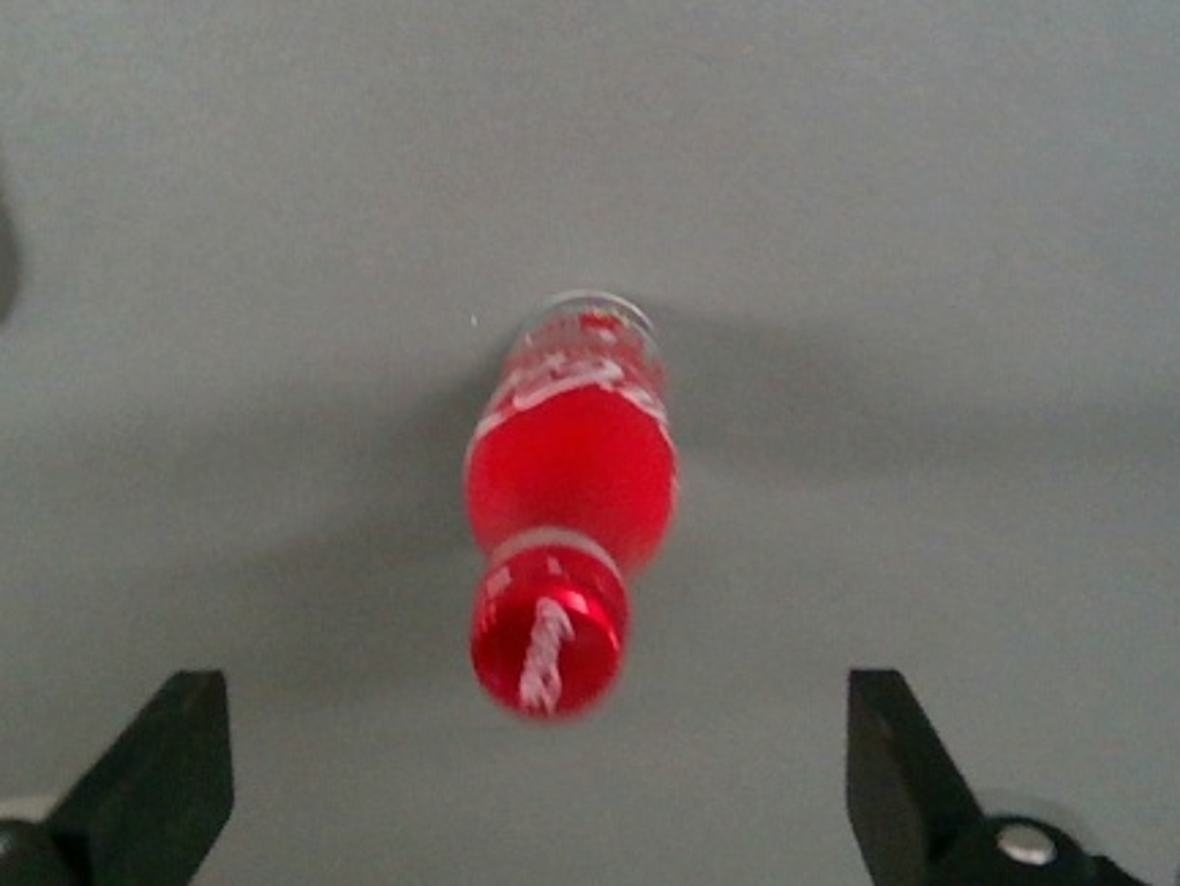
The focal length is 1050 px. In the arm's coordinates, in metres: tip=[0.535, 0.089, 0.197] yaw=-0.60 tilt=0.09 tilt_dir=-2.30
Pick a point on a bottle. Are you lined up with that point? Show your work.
Bottle: at (570, 475)
Spot straight below the gripper: (530, 660)
Error right in the picture ≈ 0.005 m
Error up in the picture ≈ 0.012 m
Picture right, in the arm's axes = (cos(yaw), sin(yaw)) = (cos(-0.60), sin(-0.60)) = (0.825, -0.565)
Picture up, in the arm's axes = (-sin(yaw), cos(yaw)) = (0.565, 0.825)
Move = error right × picture right + error up × picture up = 0.005 × (0.825, -0.565) + 0.012 × (0.565, 0.825) = (0.011, 0.007) m
Target = tip + move = (0.535, 0.089) + (0.011, 0.007) = (0.546, 0.096) m
Length of the move = √(0.011² + 0.007²) = 0.013 m
Lined up (within 0.02 m)? 0.013 < 0.02, so yes
